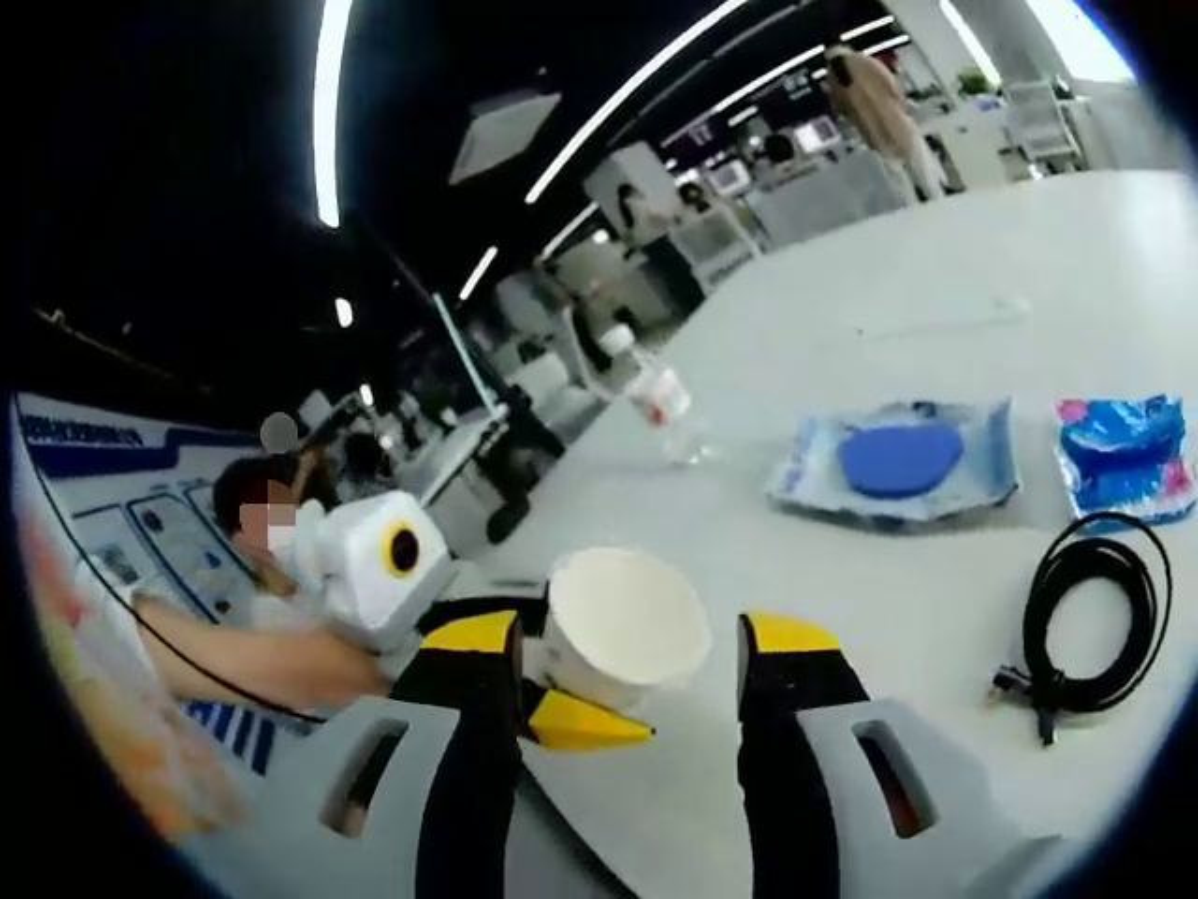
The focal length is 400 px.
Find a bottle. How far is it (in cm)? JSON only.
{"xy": [656, 388], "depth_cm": 41.3}
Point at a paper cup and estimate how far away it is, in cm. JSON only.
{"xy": [626, 626], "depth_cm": 14.5}
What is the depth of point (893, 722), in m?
0.043
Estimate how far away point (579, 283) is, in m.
4.295
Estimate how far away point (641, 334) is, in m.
4.452
